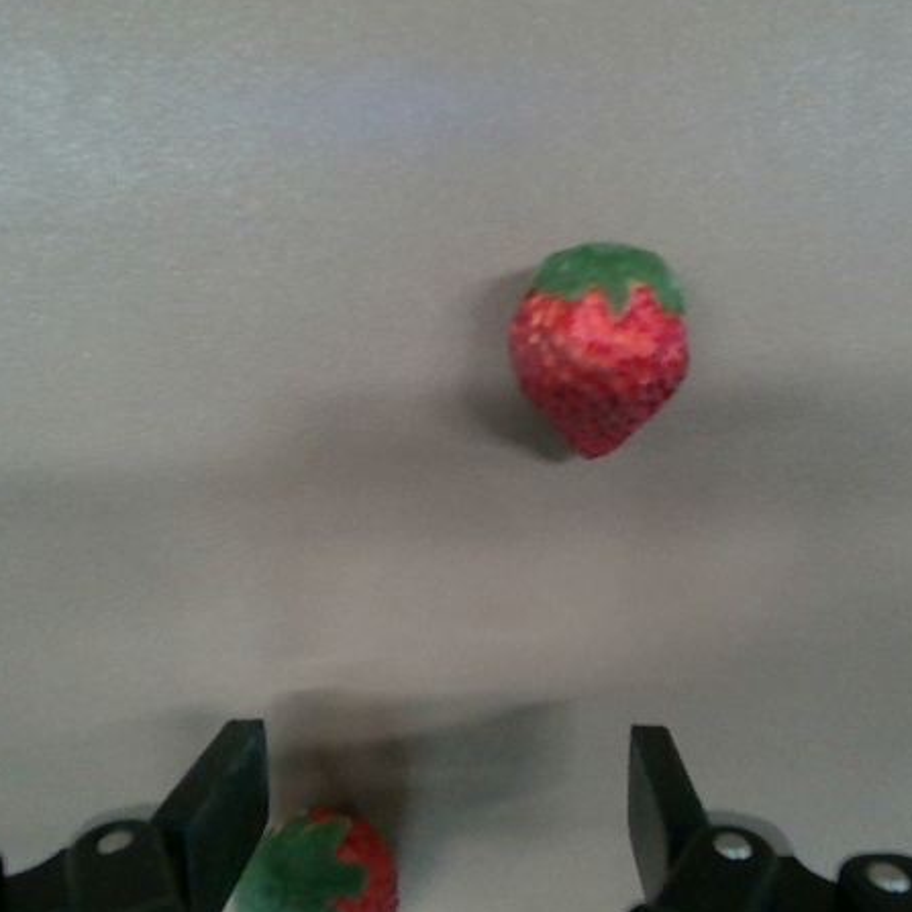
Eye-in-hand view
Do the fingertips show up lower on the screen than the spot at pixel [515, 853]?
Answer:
no
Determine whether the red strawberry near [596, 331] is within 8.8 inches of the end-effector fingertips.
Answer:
yes
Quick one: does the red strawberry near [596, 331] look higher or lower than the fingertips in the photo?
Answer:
higher
